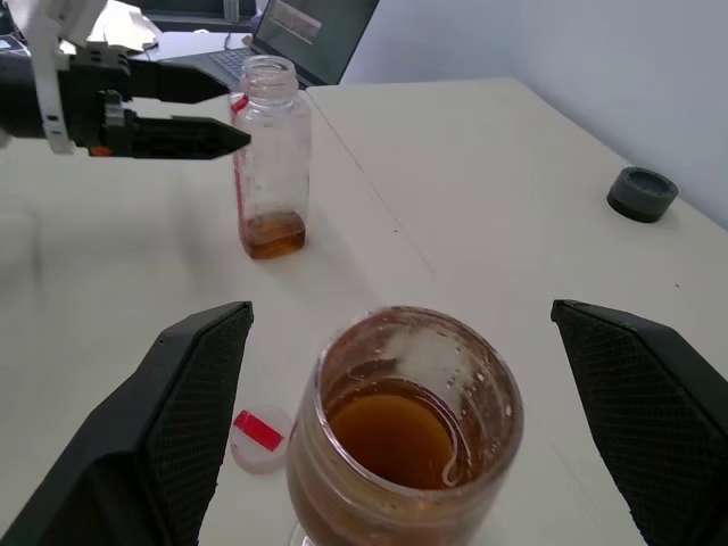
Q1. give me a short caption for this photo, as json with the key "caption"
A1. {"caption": "a robot gripper reaching toward a glass of brown liquid on a white table"}

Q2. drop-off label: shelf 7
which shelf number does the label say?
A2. the label says shelf 7.

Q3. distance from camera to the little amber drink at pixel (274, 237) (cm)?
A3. Approximately 39 cm

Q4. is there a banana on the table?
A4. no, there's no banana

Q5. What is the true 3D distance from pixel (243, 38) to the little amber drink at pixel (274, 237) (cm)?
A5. Approximately 92 cm

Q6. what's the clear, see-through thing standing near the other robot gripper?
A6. it's a clear bottle with a bit of brown liquid in the bottom.

